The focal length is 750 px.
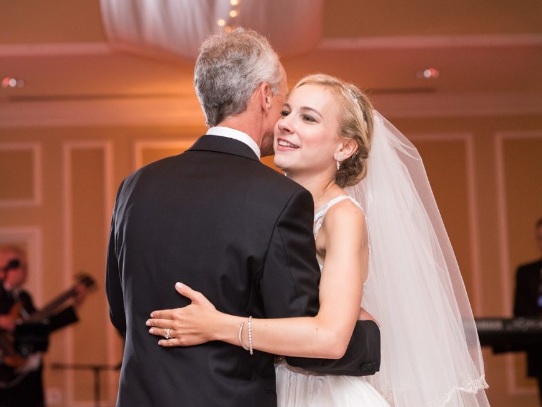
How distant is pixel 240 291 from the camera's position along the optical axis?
6.06 ft

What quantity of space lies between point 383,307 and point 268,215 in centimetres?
84

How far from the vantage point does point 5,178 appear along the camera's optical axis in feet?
27.1

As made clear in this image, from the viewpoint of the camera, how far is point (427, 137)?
822cm

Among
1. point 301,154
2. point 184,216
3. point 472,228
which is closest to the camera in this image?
point 184,216

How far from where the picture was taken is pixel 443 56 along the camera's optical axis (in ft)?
21.9

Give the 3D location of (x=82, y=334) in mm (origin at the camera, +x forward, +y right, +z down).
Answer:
(8094, -2028, 1407)

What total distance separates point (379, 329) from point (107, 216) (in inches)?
248

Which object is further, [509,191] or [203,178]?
[509,191]

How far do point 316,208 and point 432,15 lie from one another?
394cm

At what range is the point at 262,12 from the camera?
482 cm

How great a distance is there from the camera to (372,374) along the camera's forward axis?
2.08 m

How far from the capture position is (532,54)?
262 inches

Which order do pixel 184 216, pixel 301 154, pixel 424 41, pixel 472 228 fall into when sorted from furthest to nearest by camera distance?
1. pixel 472 228
2. pixel 424 41
3. pixel 301 154
4. pixel 184 216

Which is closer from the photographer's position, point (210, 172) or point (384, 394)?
point (210, 172)

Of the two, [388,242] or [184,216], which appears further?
[388,242]

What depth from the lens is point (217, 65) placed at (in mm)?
1985

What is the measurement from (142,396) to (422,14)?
4.61 meters

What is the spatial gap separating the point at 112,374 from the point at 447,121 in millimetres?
4587

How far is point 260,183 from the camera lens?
1.85 metres

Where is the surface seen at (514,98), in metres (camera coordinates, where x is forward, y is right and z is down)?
(8.17, 2.67, -1.16)

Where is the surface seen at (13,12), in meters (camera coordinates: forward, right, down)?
(5.64, -1.93, -1.43)

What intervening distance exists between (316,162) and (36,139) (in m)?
6.59
